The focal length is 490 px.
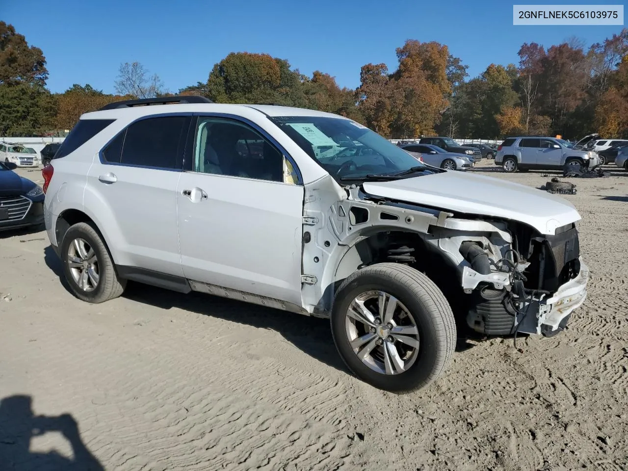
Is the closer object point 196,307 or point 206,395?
point 206,395

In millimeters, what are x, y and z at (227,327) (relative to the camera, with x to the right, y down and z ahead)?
(-785, 834, 4410)

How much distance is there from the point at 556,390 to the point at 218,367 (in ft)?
7.84

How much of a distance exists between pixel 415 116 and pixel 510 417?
49510mm

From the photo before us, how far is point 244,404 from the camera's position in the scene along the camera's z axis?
319 cm

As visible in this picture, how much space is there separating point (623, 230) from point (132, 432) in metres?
8.32

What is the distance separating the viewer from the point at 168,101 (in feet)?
15.1

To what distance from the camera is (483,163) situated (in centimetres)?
3384

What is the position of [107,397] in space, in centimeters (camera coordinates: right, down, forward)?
(-139, 109, 328)

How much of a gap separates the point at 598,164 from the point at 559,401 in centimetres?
2172

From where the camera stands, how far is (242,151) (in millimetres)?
3832

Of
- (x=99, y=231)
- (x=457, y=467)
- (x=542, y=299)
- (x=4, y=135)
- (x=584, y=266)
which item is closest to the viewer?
(x=457, y=467)

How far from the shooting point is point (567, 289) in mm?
3287

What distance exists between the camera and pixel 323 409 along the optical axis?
10.3 feet

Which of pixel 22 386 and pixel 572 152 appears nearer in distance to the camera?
pixel 22 386

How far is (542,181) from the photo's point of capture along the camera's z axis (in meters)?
18.4

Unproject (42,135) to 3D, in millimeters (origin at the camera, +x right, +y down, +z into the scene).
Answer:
(-26885, -9884, 48188)

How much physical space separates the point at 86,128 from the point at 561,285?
4531mm

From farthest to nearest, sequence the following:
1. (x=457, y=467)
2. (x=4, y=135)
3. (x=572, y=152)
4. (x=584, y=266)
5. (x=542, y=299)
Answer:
(x=4, y=135) > (x=572, y=152) > (x=584, y=266) > (x=542, y=299) > (x=457, y=467)

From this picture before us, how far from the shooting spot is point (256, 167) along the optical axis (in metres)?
3.74

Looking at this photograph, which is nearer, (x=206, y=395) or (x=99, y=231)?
(x=206, y=395)

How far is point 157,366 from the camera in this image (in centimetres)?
371

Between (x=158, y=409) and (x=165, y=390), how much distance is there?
0.23 metres
